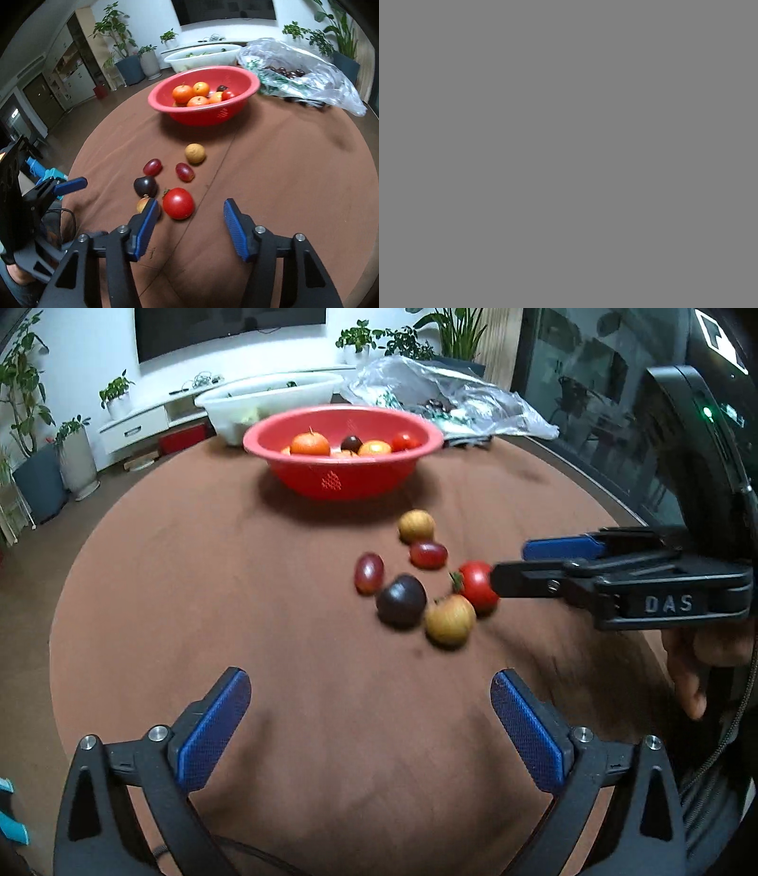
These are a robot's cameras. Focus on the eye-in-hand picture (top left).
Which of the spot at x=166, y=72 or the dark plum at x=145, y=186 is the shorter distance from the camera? dark plum at x=145, y=186
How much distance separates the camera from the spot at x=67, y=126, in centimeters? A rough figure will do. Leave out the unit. 230
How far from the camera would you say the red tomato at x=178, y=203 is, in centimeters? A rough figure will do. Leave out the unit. 14
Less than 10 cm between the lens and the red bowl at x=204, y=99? no
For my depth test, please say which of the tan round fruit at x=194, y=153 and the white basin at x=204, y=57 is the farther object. white basin
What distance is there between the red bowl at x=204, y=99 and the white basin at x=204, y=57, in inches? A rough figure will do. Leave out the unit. 6
